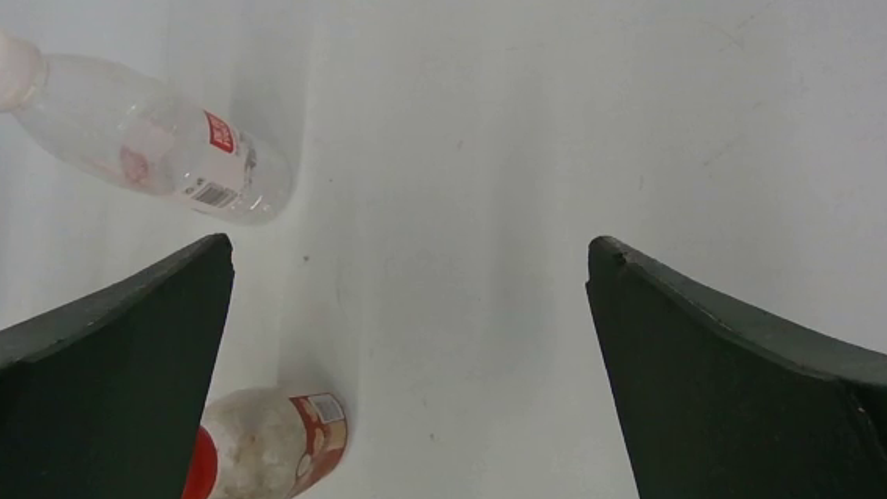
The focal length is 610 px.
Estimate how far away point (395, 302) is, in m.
0.402
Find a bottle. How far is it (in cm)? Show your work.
Position in the image: (100, 116)
Edges: (99, 175), (143, 75)
Size in pixels = sqrt((143 - 99)^2 + (175 - 75)^2) = 109 px
Physical size: about 5.7 cm
Depth = focal length * physical size / size in pixels = 610 * 5.7 / 109 = 31.9 cm
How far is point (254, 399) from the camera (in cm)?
32.0
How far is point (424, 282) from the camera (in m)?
0.400
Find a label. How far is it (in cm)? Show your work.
Position in the image: (323, 416)
Edges: (317, 480), (320, 394)
Size in pixels = sqrt((320 - 317)^2 + (480 - 394)^2) = 86 px
Physical size: about 4.8 cm
Depth = focal length * physical size / size in pixels = 610 * 4.8 / 86 = 34.0 cm
